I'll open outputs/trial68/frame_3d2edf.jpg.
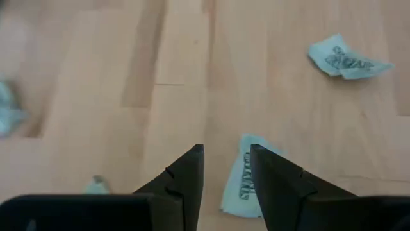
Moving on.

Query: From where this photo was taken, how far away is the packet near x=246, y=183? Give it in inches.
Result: 5.8
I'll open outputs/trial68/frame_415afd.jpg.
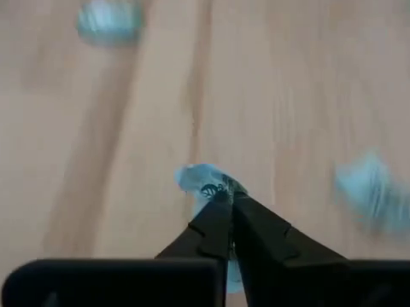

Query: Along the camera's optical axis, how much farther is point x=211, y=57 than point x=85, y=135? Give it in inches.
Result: 1.2
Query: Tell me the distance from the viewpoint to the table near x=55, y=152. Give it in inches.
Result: 6.8
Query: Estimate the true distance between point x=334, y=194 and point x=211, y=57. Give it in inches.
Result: 5.0
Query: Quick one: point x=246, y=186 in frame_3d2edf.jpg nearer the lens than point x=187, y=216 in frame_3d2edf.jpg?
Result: No
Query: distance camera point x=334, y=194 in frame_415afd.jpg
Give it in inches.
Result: 6.3
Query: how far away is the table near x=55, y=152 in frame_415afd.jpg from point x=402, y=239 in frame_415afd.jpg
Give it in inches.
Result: 8.2
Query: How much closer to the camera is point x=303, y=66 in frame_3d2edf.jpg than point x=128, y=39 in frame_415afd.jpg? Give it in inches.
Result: 2.0
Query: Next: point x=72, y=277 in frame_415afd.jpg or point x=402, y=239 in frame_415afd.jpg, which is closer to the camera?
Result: point x=72, y=277 in frame_415afd.jpg
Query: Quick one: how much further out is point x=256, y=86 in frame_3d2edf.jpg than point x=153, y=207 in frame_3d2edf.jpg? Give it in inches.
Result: 5.1
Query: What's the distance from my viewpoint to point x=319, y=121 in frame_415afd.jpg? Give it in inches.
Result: 7.2
